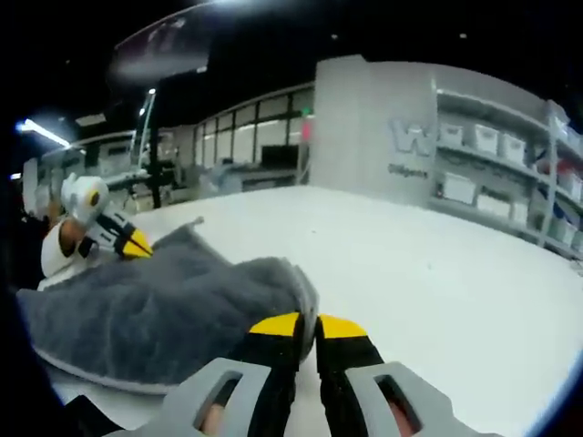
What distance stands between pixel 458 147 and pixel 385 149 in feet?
3.53

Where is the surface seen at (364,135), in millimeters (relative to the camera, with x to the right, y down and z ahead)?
(822, -1229, 2305)

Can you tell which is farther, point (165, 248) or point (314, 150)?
point (314, 150)

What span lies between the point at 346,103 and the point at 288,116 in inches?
65.17

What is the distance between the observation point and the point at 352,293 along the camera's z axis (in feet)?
0.68

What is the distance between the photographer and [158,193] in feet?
2.00

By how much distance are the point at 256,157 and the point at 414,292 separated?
457.0 centimetres

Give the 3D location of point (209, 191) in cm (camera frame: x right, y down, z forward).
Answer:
(-128.1, -47.6, 239.4)

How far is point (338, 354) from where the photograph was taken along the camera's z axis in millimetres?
68

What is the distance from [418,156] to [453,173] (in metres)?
0.51

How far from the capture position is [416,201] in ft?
7.06

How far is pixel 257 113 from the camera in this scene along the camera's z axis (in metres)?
3.91

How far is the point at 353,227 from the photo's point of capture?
0.43m

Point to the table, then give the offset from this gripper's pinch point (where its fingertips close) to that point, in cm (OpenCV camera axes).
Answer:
(437, 273), offset (19.9, 1.9, 11.7)

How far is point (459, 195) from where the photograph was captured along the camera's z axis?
4.991 ft

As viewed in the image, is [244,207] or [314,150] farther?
[314,150]

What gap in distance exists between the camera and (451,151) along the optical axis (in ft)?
5.62

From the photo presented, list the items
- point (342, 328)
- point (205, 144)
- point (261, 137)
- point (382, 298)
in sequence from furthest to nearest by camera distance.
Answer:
point (205, 144) → point (261, 137) → point (382, 298) → point (342, 328)
